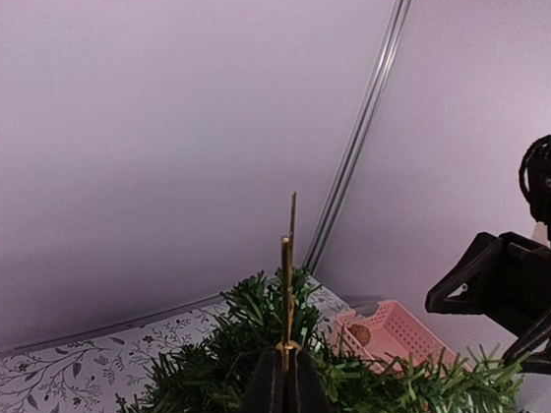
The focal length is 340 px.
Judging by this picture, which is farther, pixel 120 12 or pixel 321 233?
pixel 321 233

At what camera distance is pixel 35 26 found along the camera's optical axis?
274 mm

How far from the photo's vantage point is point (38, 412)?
34.2 centimetres

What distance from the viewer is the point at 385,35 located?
724 mm

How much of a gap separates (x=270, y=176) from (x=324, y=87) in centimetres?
22.0

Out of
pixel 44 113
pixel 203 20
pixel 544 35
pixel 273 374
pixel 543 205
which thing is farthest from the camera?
pixel 544 35

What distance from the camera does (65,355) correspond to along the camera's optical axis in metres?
0.452

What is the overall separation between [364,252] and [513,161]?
44.0 cm

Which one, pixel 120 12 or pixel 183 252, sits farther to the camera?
pixel 183 252

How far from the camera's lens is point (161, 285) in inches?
24.15

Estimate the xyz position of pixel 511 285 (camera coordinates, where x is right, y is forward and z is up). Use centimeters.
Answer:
(18.0, 20.9, -6.3)

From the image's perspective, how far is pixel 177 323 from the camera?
618 millimetres

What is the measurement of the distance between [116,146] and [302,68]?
1.214ft

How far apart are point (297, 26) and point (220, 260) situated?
491 millimetres

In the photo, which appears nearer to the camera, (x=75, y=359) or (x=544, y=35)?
(x=75, y=359)

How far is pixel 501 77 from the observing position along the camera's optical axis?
22.62 inches

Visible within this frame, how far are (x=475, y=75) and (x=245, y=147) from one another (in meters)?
0.532

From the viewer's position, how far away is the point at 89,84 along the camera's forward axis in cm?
35.8

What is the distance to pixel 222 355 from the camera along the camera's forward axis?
0.170 meters

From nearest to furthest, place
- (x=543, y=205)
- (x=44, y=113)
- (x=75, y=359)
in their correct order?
1. (x=543, y=205)
2. (x=44, y=113)
3. (x=75, y=359)

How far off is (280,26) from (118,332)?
0.618 metres

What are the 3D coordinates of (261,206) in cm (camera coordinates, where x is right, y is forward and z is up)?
(-3.0, 71.2, 0.1)

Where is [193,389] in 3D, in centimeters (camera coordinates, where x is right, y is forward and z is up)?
(-4.5, 16.0, -9.9)
